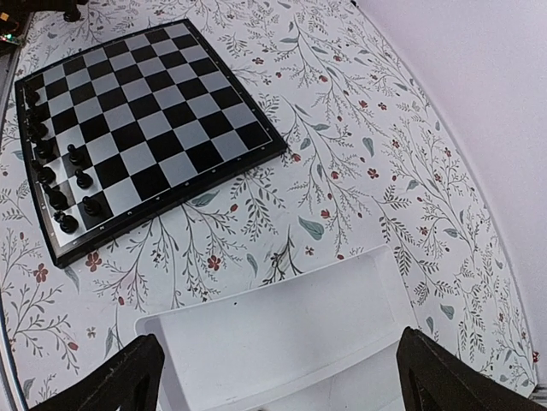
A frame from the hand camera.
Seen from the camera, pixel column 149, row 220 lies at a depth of 10.9 in.
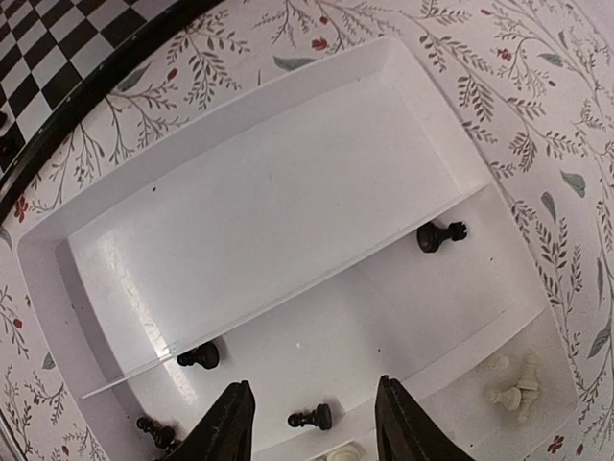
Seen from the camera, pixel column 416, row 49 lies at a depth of 8.0 in.
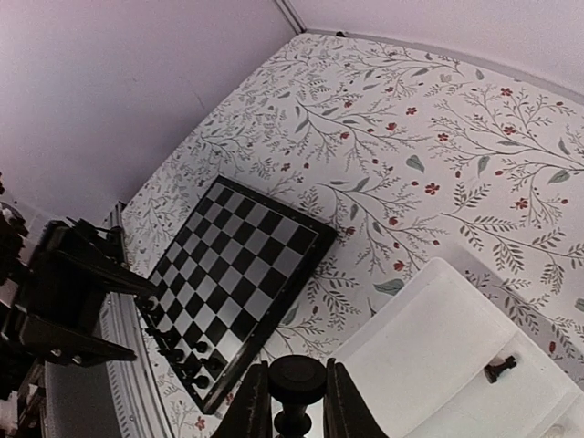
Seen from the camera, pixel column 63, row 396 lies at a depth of 20.7 in.
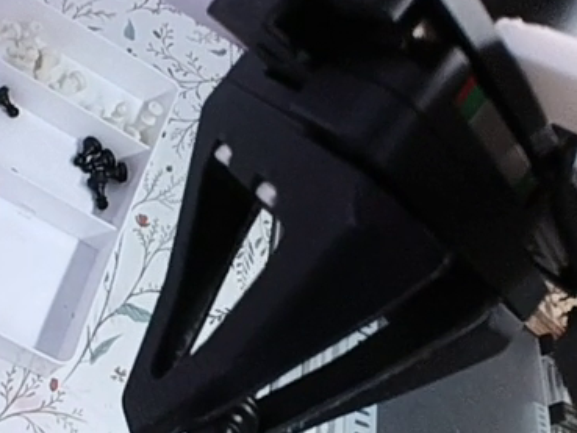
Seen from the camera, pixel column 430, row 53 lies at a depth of 2.7 in.
